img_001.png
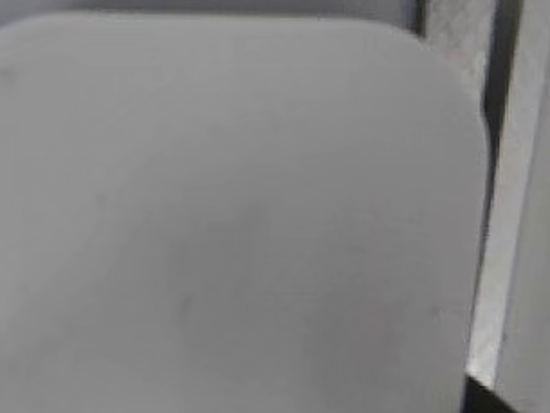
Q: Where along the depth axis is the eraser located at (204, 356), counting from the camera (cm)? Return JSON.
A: {"estimate_cm": 9.5}
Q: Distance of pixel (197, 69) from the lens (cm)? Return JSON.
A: {"estimate_cm": 8.8}
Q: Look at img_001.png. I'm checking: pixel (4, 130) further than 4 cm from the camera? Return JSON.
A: {"estimate": true}
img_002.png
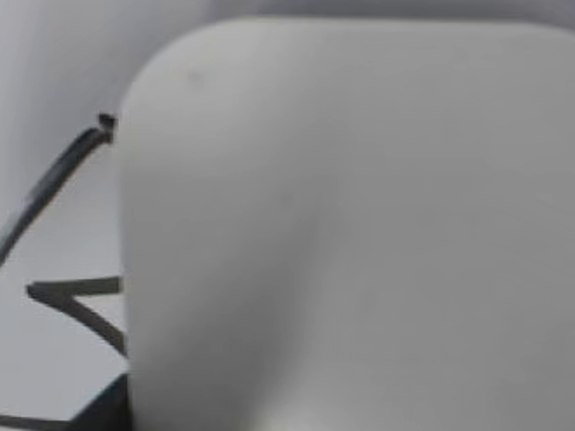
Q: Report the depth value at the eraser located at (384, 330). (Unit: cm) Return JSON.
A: {"estimate_cm": 9.7}
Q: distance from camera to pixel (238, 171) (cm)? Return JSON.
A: {"estimate_cm": 9.4}
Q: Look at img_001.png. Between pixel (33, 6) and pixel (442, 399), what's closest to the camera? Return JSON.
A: {"estimate": "pixel (442, 399)"}
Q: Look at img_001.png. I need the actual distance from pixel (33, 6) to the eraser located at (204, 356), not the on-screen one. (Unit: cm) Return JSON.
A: {"estimate_cm": 5.9}
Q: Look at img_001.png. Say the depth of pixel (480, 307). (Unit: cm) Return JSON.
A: {"estimate_cm": 14.3}
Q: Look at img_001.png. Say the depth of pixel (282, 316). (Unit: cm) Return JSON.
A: {"estimate_cm": 9.5}
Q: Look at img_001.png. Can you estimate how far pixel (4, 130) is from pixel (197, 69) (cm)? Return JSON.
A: {"estimate_cm": 2.0}
